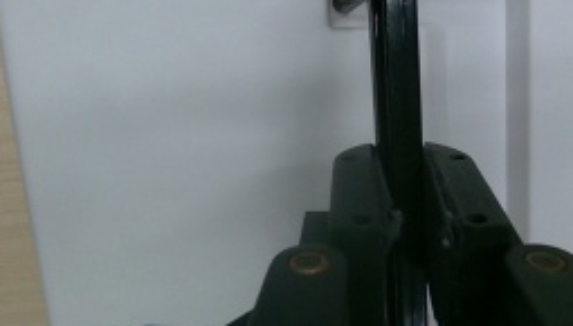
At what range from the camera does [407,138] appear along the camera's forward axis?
9.2cm

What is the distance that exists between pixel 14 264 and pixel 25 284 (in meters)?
0.013

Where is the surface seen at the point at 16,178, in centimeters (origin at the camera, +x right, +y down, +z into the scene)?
(-14.1, 0.8, 27.9)

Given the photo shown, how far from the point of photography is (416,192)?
9.4 centimetres

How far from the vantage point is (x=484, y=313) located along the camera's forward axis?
7.5 cm

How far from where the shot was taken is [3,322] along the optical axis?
29.5 centimetres

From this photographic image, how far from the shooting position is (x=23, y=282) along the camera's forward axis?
11.45 inches

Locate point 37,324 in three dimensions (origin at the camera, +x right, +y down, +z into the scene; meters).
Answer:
(-0.139, 0.091, 0.297)

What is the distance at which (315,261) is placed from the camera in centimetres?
7.1

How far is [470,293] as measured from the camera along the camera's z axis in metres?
0.075

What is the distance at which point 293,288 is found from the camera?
0.216 feet

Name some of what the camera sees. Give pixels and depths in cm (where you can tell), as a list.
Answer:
- handle [396, 55]: 9.0 cm
- white lid [156, 111]
